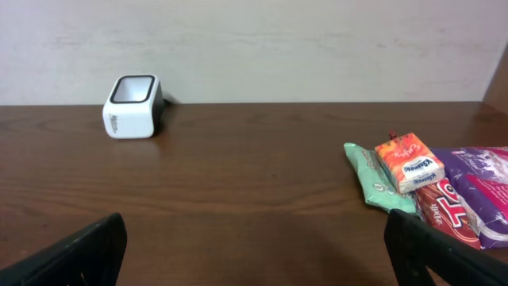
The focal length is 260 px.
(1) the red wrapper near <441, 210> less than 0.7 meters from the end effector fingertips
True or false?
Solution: True
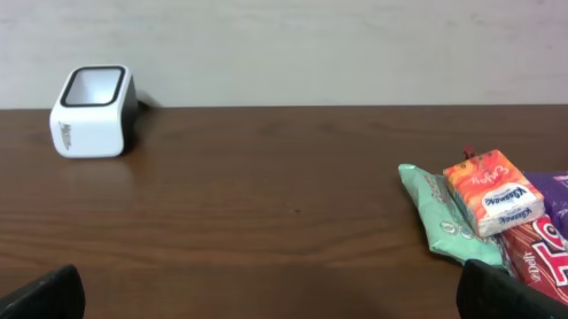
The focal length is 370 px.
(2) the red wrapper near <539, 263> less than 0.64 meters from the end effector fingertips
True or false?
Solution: True
